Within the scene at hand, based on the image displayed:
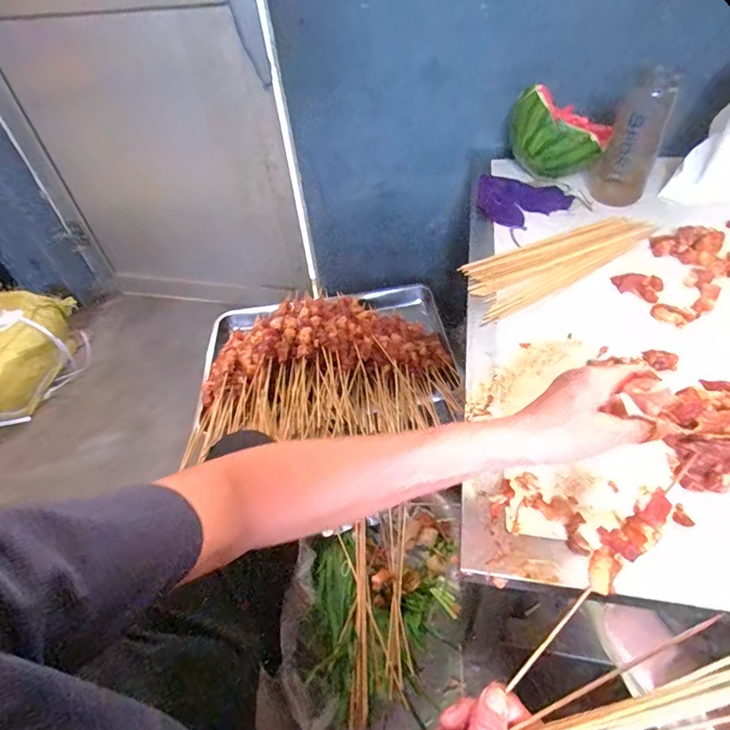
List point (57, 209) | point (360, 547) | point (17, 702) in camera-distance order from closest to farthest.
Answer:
point (17, 702)
point (360, 547)
point (57, 209)

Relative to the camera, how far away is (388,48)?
91.7 cm

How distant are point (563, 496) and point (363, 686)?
12.45 inches

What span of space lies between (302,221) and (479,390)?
3.101 ft

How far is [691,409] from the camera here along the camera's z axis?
1.397ft

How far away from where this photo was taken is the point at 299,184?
3.937 ft

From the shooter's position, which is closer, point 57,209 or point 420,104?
point 420,104

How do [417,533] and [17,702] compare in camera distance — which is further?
[417,533]

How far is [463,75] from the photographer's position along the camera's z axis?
3.031 feet

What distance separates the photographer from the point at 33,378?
43.36 inches

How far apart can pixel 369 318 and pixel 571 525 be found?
19.47 inches

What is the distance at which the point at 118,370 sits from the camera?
126.3 cm

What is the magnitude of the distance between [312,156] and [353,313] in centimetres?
56.2

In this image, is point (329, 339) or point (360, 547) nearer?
point (360, 547)

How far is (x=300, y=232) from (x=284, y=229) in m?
0.066

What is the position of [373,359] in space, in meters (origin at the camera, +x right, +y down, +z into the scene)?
(0.014, -0.010, 0.748)

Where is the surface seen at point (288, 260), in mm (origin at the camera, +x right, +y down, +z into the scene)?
(-238, -326, 1372)

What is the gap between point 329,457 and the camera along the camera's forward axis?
1.130 ft

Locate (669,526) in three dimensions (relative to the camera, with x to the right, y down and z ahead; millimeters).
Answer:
(257, 136, 370)

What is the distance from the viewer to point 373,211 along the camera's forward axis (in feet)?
3.839

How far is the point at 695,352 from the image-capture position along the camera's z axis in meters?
0.507

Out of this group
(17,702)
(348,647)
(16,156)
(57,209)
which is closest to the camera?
(17,702)

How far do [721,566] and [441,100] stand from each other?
0.976 meters
